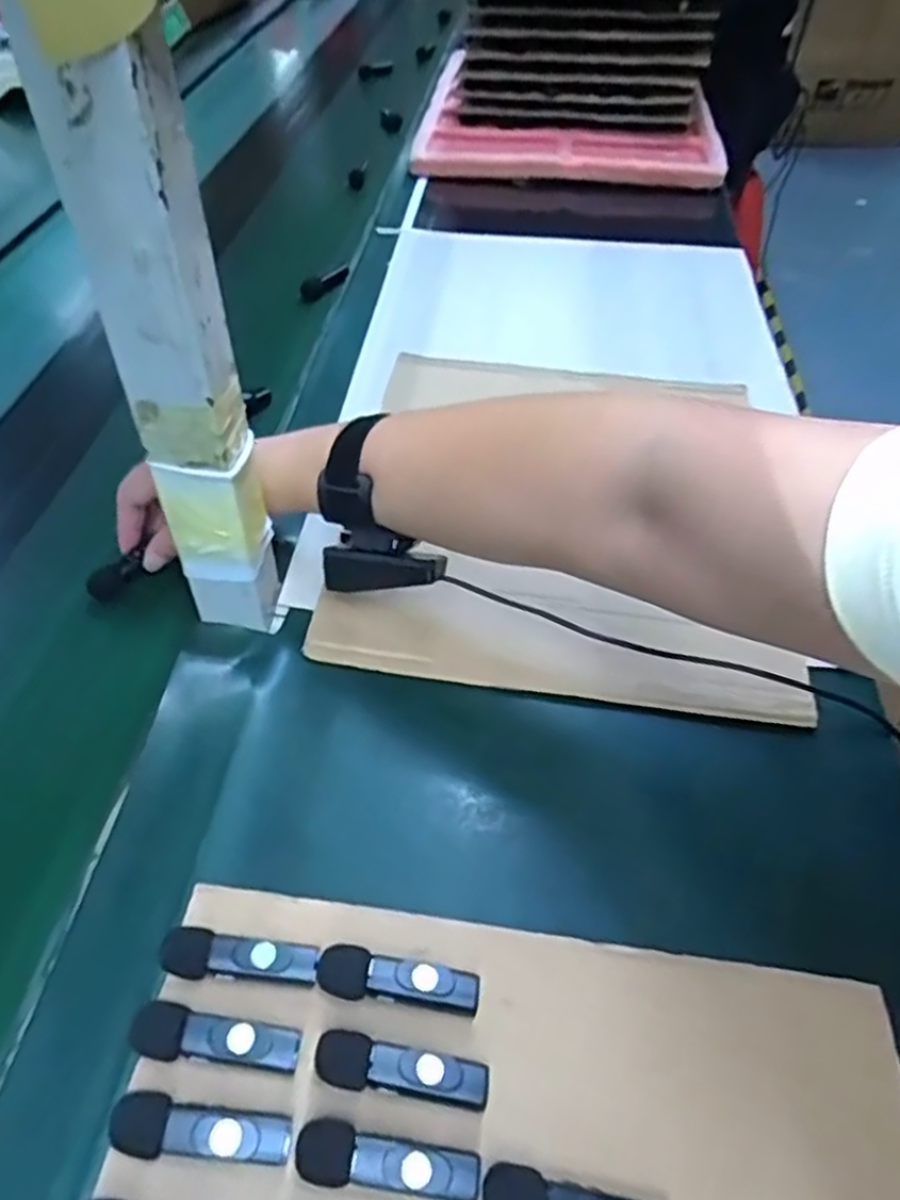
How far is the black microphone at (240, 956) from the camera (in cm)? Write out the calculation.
Edge pixels: (161, 947), (316, 972)
Physical span parallel to the image plane ≈ 6.5 cm
Span in the image = √((316 − 161)² + (972 − 947)²) = 157 px
Focal length ≈ 740 px
Depth = focal length × physical span / span in the image = 740 × 6.5 / 157 = 30.6 cm
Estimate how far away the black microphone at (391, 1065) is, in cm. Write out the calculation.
Edge pixels: (315, 1054), (489, 1084)
Physical span parallel to the image plane ≈ 6.7 cm
Span in the image = √((489 − 315)² + (1084 − 1054)²) = 177 px
Depth = focal length × physical span / span in the image = 740 × 6.7 / 177 = 28.0 cm
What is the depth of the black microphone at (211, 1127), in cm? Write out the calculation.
Edge pixels: (109, 1121), (291, 1138)
Physical span parallel to the image plane ≈ 6.6 cm
Span in the image = √((291 − 109)² + (1138 − 1121)²) = 183 px
Depth = focal length × physical span / span in the image = 740 × 6.6 / 183 = 26.7 cm
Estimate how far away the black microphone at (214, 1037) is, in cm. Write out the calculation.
Edge pixels: (131, 1025), (296, 1059)
Physical span parallel to the image plane ≈ 6.5 cm
Span in the image = √((296 − 131)² + (1059 − 1025)²) = 168 px
Depth = focal length × physical span / span in the image = 740 × 6.5 / 168 = 28.6 cm
